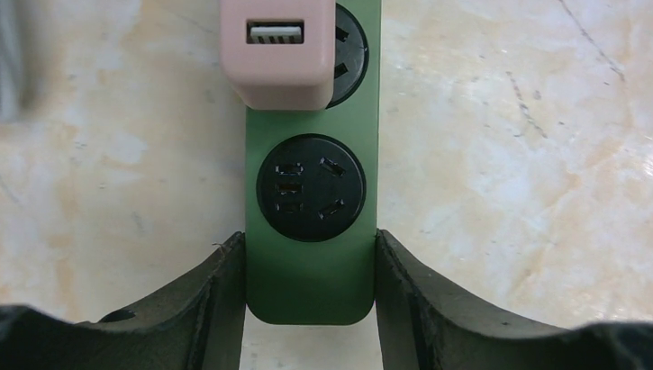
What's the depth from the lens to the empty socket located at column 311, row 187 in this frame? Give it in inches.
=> 5.1 inches
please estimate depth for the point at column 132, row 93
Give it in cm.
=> 15.8 centimetres
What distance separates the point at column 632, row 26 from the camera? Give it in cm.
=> 16.6 centimetres
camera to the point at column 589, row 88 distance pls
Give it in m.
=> 0.167 metres
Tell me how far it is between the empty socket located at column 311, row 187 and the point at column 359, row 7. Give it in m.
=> 0.061 metres
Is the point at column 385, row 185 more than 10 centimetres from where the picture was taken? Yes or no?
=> yes
